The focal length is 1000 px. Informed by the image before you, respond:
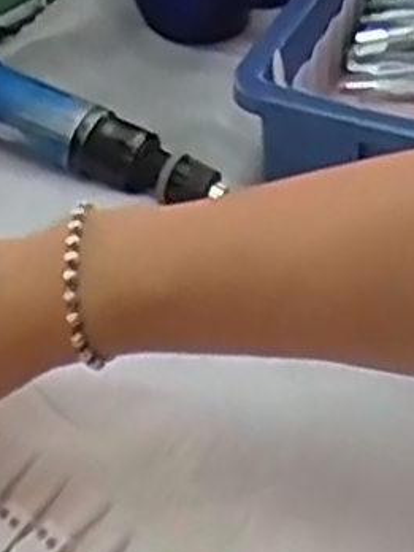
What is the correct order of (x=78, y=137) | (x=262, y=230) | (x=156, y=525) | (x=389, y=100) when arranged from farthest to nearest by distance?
(x=389, y=100), (x=78, y=137), (x=156, y=525), (x=262, y=230)

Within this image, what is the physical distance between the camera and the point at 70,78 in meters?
0.606

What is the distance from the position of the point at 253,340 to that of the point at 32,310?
3.01 inches

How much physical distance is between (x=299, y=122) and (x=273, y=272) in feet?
0.554

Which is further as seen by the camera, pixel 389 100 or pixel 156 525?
pixel 389 100

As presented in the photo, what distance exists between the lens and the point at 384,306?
327mm

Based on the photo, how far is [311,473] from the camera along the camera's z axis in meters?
0.407

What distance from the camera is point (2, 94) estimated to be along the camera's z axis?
539 mm

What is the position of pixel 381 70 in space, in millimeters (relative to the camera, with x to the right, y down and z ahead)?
(106, -125, 604)

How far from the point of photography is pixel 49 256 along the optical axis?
35.6 centimetres

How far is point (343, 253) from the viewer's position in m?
0.322

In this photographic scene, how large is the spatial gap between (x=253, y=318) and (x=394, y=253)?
5.4 centimetres

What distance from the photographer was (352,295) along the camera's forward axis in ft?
1.075

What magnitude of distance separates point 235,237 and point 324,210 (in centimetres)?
3.1

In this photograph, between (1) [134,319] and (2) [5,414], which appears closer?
(1) [134,319]

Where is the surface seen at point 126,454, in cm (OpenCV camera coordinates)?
(-3.3, 7.2, 41.6)

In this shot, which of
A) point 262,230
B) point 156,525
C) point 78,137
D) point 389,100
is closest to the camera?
point 262,230

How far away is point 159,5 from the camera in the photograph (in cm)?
64.8

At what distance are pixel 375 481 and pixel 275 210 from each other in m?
0.137

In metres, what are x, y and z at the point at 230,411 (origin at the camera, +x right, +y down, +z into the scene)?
(0.010, 0.055, 0.422)

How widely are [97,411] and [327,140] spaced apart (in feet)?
0.554

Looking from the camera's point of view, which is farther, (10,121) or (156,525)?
(10,121)

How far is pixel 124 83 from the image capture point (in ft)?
1.973
